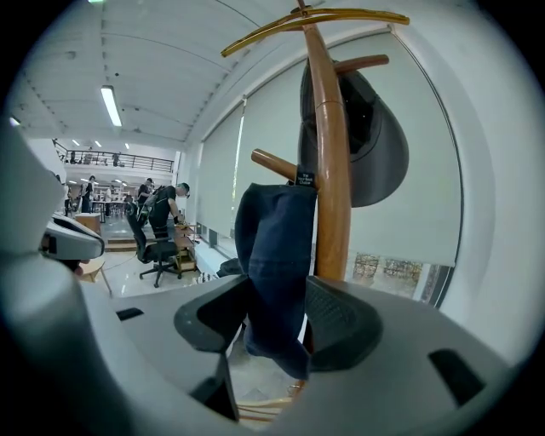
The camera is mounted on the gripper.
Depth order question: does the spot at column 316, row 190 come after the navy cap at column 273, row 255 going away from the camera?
yes
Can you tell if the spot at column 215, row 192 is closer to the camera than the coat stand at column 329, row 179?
no
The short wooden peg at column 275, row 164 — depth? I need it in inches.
around 5.3 inches
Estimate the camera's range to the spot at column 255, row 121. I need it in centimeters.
around 120.4 centimeters
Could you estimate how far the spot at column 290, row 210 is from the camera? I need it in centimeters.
around 10.0 centimeters
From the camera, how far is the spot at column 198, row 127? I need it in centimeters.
around 225.6 centimeters
